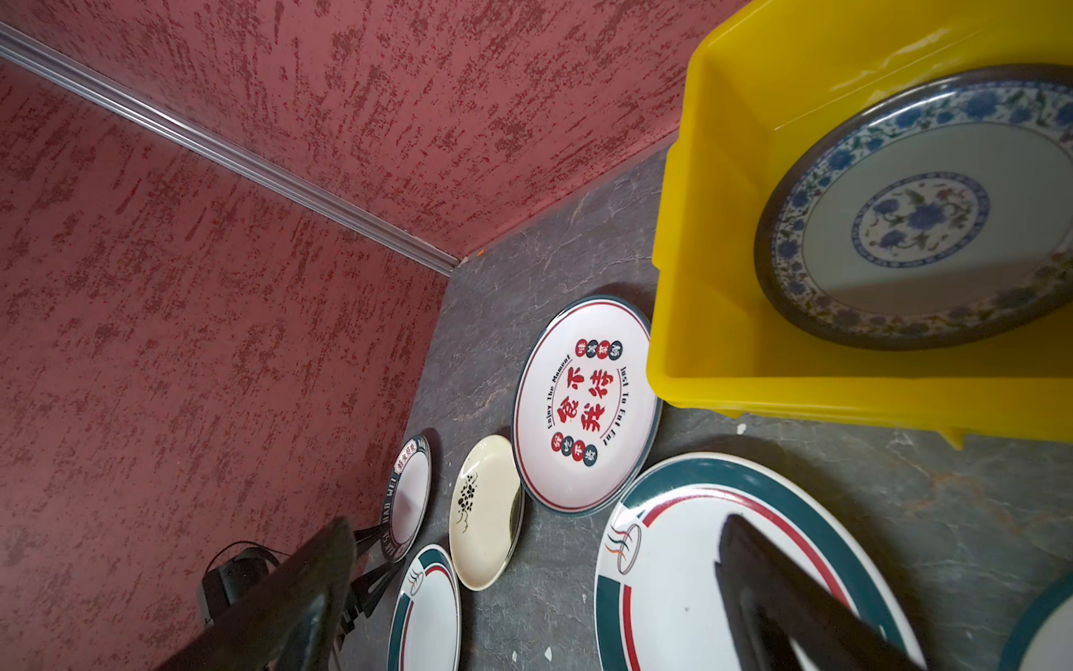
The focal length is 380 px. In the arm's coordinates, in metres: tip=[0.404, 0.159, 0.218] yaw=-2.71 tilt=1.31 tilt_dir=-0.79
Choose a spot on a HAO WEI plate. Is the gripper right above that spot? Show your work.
HAO WEI plate: pixel (914, 239)
Spot straight below the gripper: (835, 590)
Gap right in the image: about 0.111 m
Gap up in the image: about 0.139 m
Image right, in the arm's axes = (cos(yaw), sin(yaw)) = (cos(-2.71), sin(-2.71)) = (-0.908, -0.418)
Image up, in the arm's axes = (-sin(yaw), cos(yaw)) = (0.418, -0.908)
Move = gap right * image right + gap up * image up = 0.111 * (-0.908, -0.418) + 0.139 * (0.418, -0.908) = (-0.043, -0.173) m
Target = tip + move = (0.404, 0.159) + (-0.043, -0.173) = (0.361, -0.014) m
Distance to move = sqrt((-0.043)^2 + (-0.173)^2) = 0.178 m
Lined up (within 0.02 m)? 0.178 >= 0.02, so no
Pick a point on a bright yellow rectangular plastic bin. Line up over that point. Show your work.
Bright yellow rectangular plastic bin: pixel (799, 64)
Spot straight below the gripper: (835, 590)
Gap right in the image: about 0.125 m (as if seen from straight overhead; perspective puts the point's pixel left of the landing spot)
Gap up in the image: about 0.264 m
Image right, in the arm's axes = (cos(yaw), sin(yaw)) = (cos(-2.71), sin(-2.71)) = (-0.908, -0.418)
Image up, in the arm's axes = (-sin(yaw), cos(yaw)) = (0.418, -0.908)
Move = gap right * image right + gap up * image up = 0.125 * (-0.908, -0.418) + 0.264 * (0.418, -0.908) = (-0.003, -0.292) m
Target = tip + move = (0.404, 0.159) + (-0.003, -0.292) = (0.401, -0.133) m
Distance to move = sqrt((-0.003)^2 + (-0.292)^2) = 0.292 m
Already lined up (within 0.02 m)? 0.292 >= 0.02, so no
